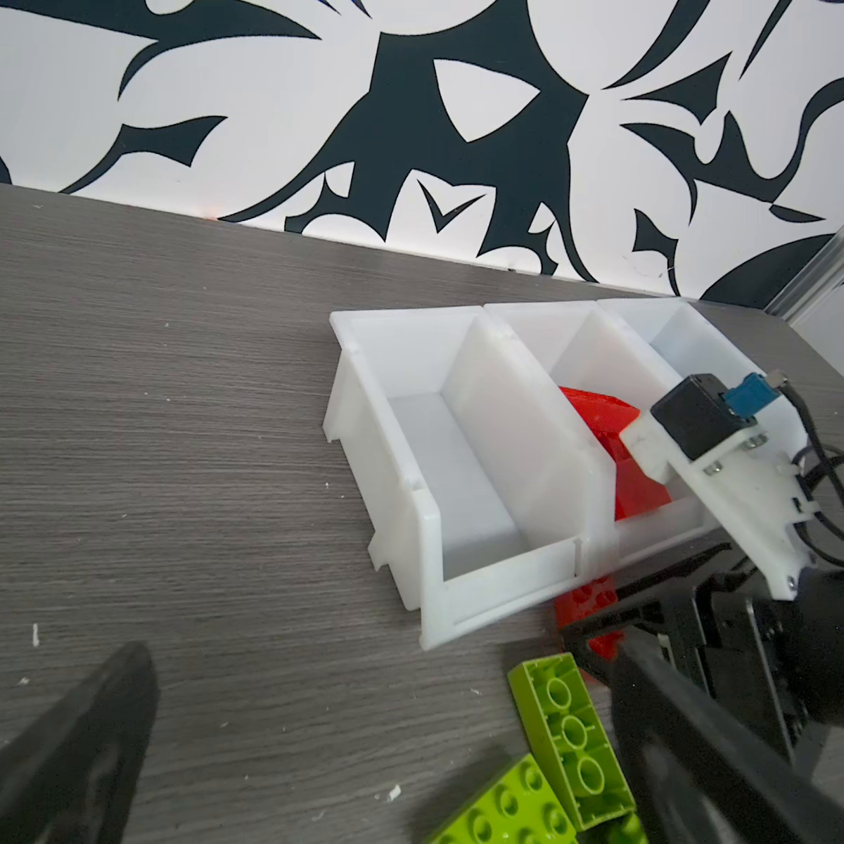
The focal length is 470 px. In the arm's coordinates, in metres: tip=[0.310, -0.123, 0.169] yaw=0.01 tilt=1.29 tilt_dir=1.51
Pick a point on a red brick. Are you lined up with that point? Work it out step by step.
Red brick: pixel (587, 607)
Going straight down, the gripper lands at: (276, 815)
Gap right in the picture ≈ 0.162 m
Gap up in the picture ≈ 0.088 m
Picture right, in the arm's axes = (cos(yaw), sin(yaw)) = (cos(0.01), sin(0.01)) = (1.000, 0.010)
Picture up, in the arm's axes = (-sin(yaw), cos(yaw)) = (-0.010, 1.000)
Move = gap right × picture right + gap up × picture up = 0.162 × (1.000, 0.010) + 0.088 × (-0.010, 1.000) = (0.161, 0.090) m
Target = tip + move = (0.310, -0.123) + (0.161, 0.090) = (0.471, -0.033) m
Length of the move = √(0.161² + 0.090²) = 0.184 m
Lined up (within 0.02 m)? 0.184 ≥ 0.02, so no
